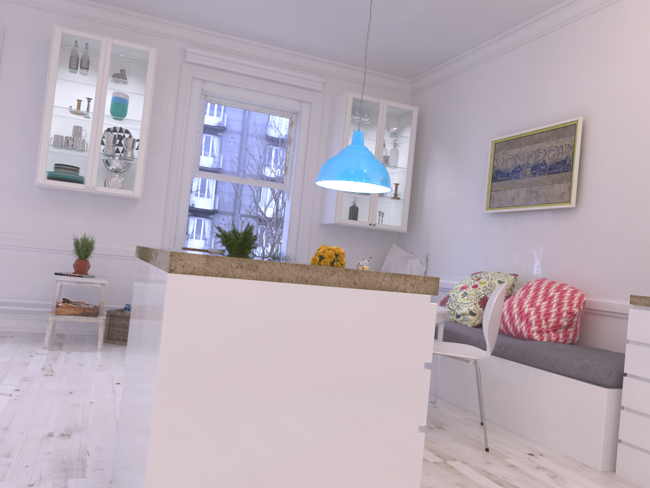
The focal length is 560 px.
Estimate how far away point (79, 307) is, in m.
4.326
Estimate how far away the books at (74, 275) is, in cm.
458.3
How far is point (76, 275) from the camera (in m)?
4.580
